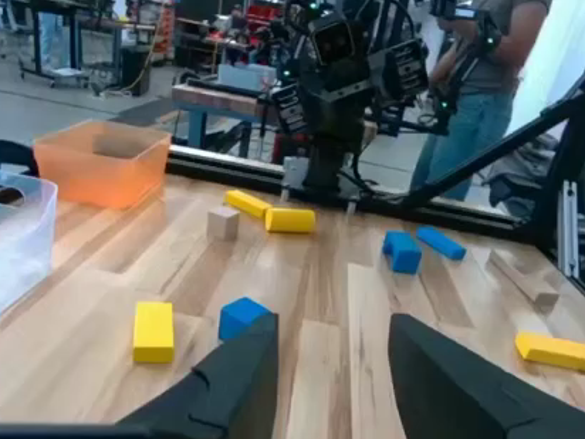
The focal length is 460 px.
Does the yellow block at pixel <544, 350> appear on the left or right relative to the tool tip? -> Right
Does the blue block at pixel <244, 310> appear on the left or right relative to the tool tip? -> Left
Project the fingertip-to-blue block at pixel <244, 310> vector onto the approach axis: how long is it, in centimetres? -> About 23.8 centimetres
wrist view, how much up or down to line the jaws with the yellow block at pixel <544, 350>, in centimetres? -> 17.3 centimetres down
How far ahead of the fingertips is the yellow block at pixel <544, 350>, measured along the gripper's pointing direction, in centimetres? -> About 27.8 centimetres
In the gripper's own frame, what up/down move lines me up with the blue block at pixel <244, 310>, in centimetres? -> 11.2 centimetres down
